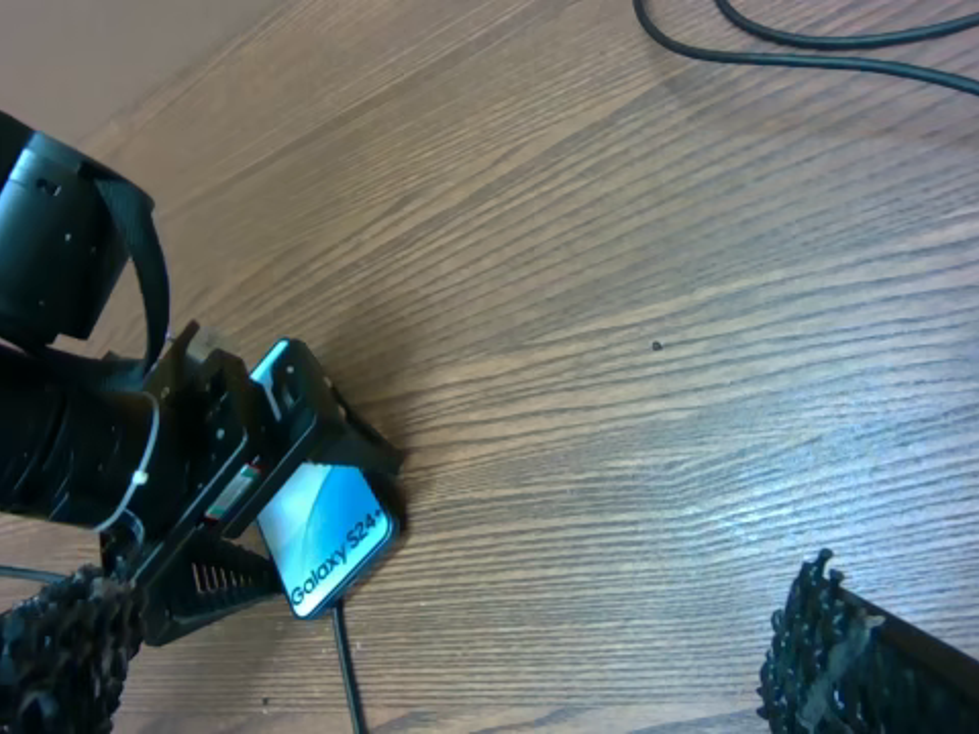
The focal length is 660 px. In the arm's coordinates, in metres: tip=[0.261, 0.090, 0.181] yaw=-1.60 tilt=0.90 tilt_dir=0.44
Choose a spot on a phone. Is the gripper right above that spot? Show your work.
Phone: at (327, 520)
Where the gripper would land: (712, 605)
Error right in the picture: about -0.184 m
Error up in the picture: about 0.040 m
Picture right, in the arm's axes = (cos(yaw), sin(yaw)) = (cos(-1.60), sin(-1.60)) = (-0.029, -1.000)
Picture up, in the arm's axes = (-sin(yaw), cos(yaw)) = (1.000, -0.029)
Move = error right * picture right + error up * picture up = -0.184 * (-0.029, -1.000) + 0.040 * (1.000, -0.029) = (0.045, 0.183) m
Target = tip + move = (0.261, 0.090) + (0.045, 0.183) = (0.306, 0.273) m
Distance to move = sqrt(0.045^2 + 0.183^2) = 0.188 m
Lined up (within 0.02 m)? 0.188 >= 0.02, so no
